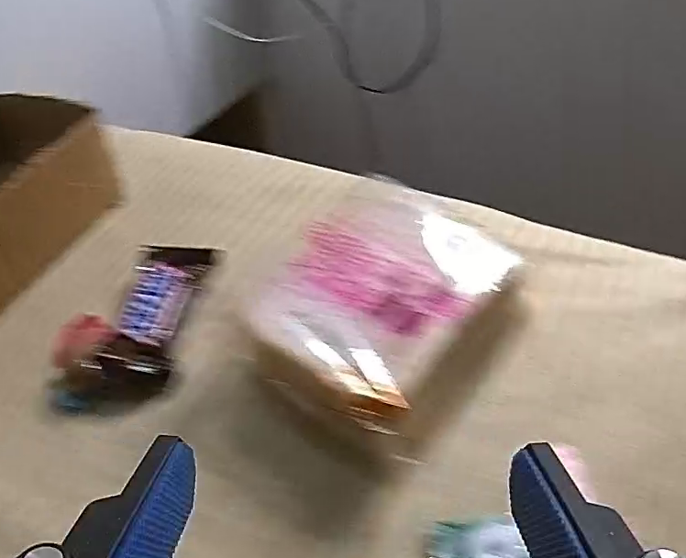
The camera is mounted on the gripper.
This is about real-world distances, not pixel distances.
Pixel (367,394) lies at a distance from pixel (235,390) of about 69mm.
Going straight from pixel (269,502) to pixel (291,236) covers 148mm.
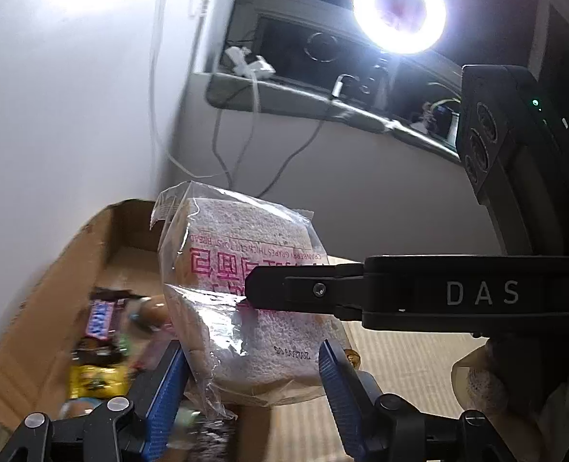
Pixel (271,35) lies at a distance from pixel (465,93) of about 1394mm.
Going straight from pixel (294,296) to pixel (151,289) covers 210mm.
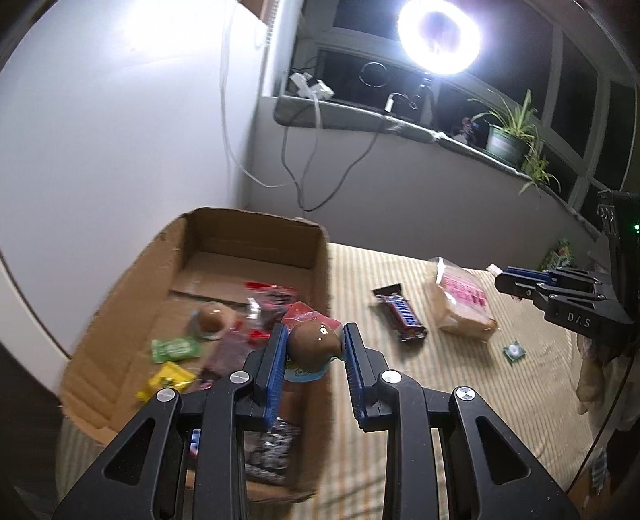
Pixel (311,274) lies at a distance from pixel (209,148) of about 284mm.
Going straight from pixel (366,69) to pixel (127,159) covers 1376mm.
